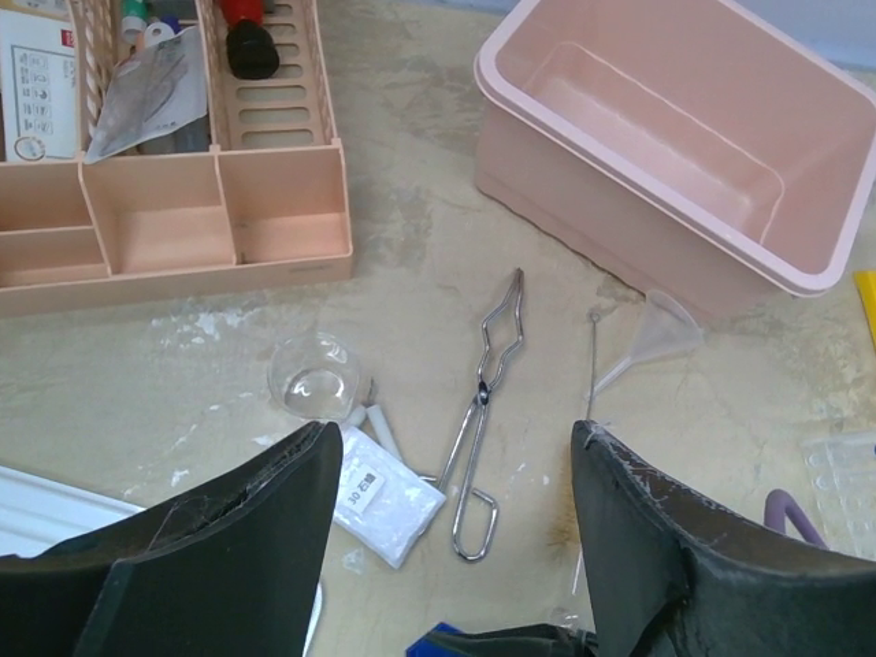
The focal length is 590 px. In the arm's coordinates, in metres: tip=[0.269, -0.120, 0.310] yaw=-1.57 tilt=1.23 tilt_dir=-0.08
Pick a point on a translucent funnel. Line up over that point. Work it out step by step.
Translucent funnel: pixel (667, 336)
Spot straight below the gripper: (385, 522)
Error right in the image ≈ 0.231 m
Error up in the image ≈ 0.158 m
Image right, in the arm's axes = (cos(yaw), sin(yaw)) = (cos(-1.57), sin(-1.57)) = (0.001, -1.000)
Image up, in the arm's axes = (-sin(yaw), cos(yaw)) = (1.000, 0.001)
Move = error right × image right + error up × image up = 0.231 × (0.001, -1.000) + 0.158 × (1.000, 0.001) = (0.158, -0.231) m
Target = tip + move = (0.269, -0.120) + (0.158, -0.231) = (0.427, -0.351) m
Distance to move = √(0.158² + (-0.231)²) = 0.280 m
Lined up before the move (within 0.02 m)? 0.280 ≥ 0.02, so no
